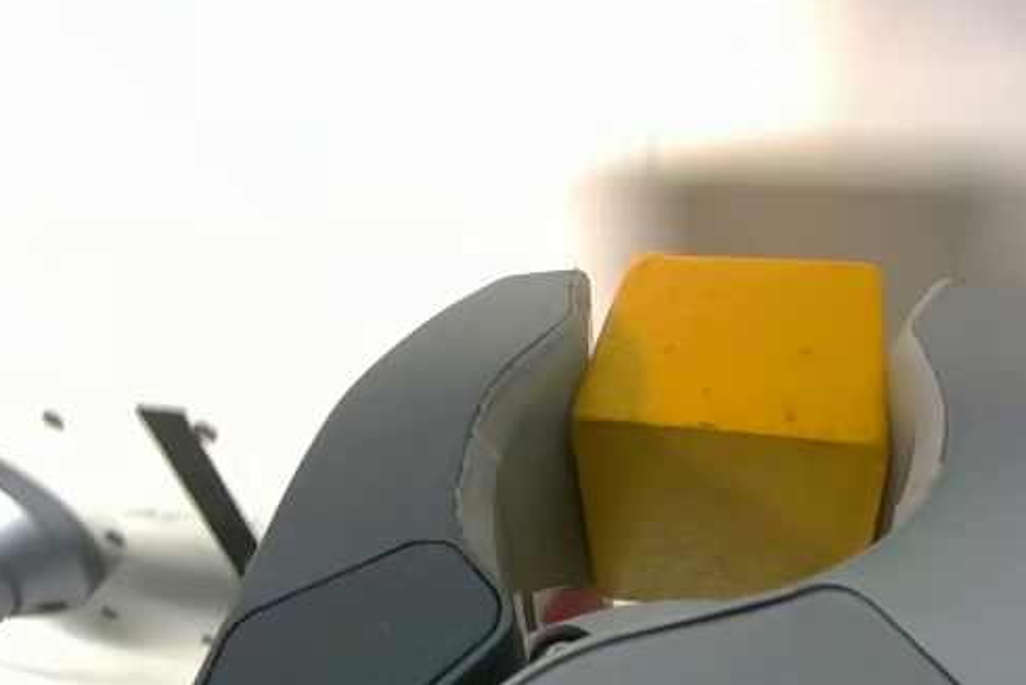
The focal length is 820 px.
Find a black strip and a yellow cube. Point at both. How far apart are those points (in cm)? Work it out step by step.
Black strip: pixel (166, 422), depth ≈ 27.2 cm
Yellow cube: pixel (729, 415), depth ≈ 10.0 cm
Difference in the image plane ≈ 15.9 cm
Depth difference = 27.2 - 10.0 = 17.2 cm
Straight-line distance = √(difference in the image plane² + depth difference²) = √(15.9² + 17.2²) = 23.4 cm
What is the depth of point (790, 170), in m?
0.168
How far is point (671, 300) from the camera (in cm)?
11.7
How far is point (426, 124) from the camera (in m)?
0.181
